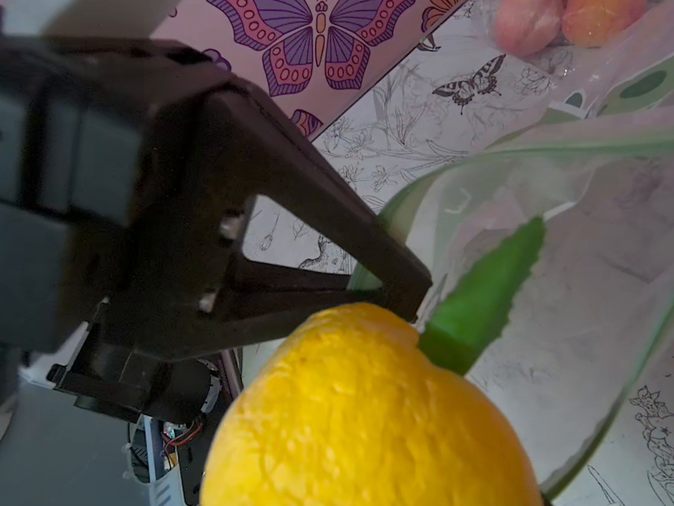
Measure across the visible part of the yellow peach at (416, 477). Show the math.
True span ≈ 5.9 cm
Endpoints: (204, 477), (536, 477)
Span in pixels = 536 − 204 = 332 px
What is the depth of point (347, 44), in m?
0.63
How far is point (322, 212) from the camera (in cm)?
10.7
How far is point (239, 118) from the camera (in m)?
0.09
